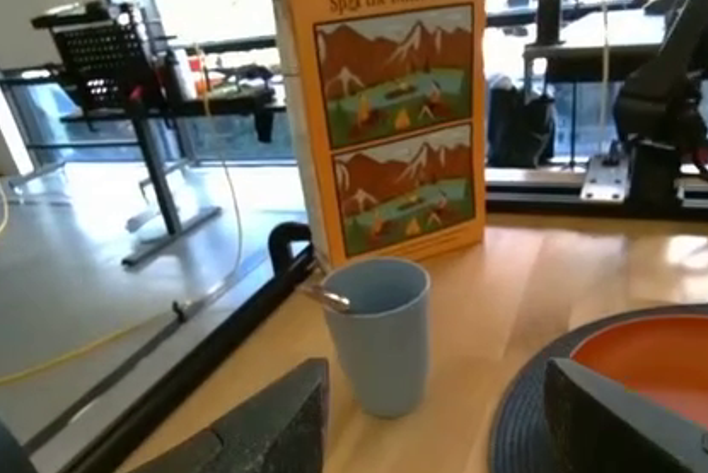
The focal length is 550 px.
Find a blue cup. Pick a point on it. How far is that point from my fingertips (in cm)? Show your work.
Where the fingertips would meet: pixel (435, 378), depth ≈ 11.0 cm
Blue cup: pixel (388, 332), depth ≈ 36.6 cm
Forward = object depth - fingertip depth = 36.6 - 11.0 = 25.6 cm
Right of the fingertips ≈ -0.7 cm
Down from the fingertips ≈ 1.4 cm
Total distance = √(forward² + right² + down²) = √(25.6² + (-0.7)² + 1.4²) = 25.6 cm
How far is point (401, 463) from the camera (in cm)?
37.9
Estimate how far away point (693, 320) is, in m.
0.426
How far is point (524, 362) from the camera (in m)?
0.460
